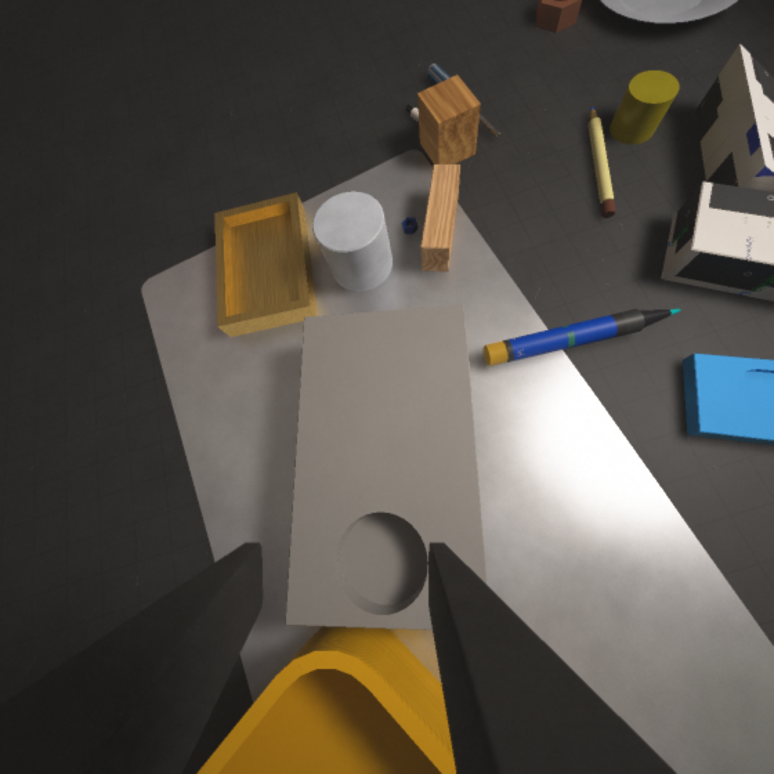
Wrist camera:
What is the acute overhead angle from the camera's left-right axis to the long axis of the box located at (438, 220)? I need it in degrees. 81
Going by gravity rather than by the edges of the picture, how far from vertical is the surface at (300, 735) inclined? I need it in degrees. 90
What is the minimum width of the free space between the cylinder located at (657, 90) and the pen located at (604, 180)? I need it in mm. 10
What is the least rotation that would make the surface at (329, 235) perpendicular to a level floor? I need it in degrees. 90
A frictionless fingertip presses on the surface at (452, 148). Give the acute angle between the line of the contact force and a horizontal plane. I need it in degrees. 0
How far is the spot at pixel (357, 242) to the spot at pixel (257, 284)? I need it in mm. 113
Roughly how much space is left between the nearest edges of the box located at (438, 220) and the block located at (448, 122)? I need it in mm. 27
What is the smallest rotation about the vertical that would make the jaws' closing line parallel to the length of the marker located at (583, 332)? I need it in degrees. 11
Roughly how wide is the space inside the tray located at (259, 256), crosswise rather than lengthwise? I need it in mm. 65
